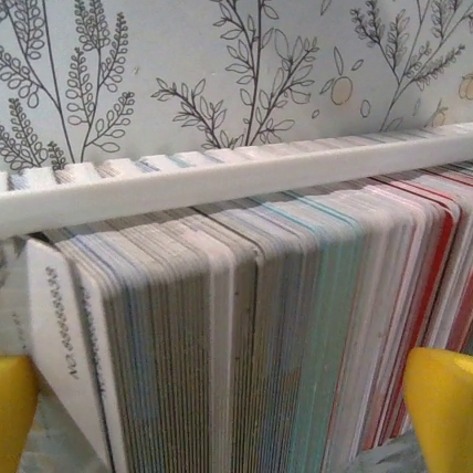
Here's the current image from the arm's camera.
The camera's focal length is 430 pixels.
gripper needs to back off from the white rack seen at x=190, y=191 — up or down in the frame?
down

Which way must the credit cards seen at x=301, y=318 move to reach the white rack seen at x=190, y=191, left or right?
left

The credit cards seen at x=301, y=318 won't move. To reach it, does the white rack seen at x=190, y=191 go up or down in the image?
down

